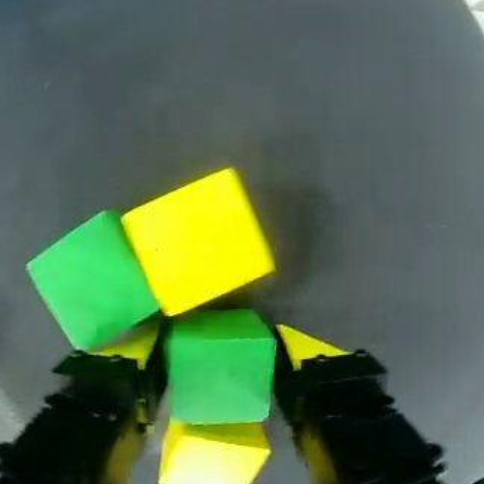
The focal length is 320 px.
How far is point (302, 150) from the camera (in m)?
0.109
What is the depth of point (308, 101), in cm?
10.9
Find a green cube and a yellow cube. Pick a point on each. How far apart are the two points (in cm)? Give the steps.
Green cube: at (218, 368), depth ≈ 8.2 cm
Yellow cube: at (199, 241), depth ≈ 7.8 cm
Difference in the image plane ≈ 3.8 cm
Depth difference = 8.2 − 7.8 = 0.4 cm
Straight-line distance = √(difference in the image plane² + depth difference²) = √(3.8² + 0.4²) = 3.8 cm
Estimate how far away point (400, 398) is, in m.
0.114
